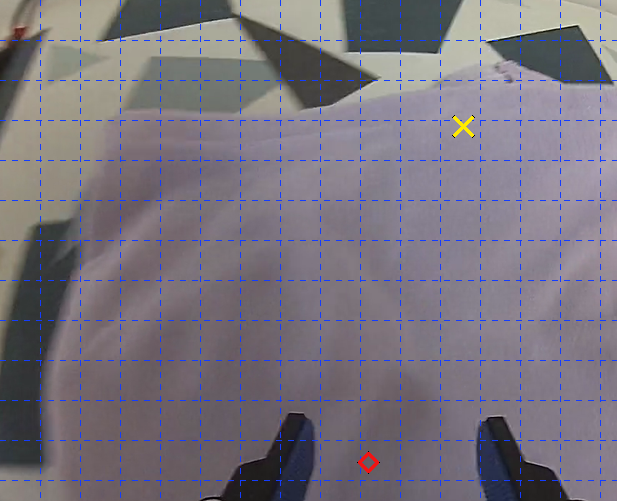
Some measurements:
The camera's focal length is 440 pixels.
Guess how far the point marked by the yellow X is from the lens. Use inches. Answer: 8.4
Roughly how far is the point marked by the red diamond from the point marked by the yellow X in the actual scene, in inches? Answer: 6.6
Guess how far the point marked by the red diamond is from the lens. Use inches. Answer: 5.8
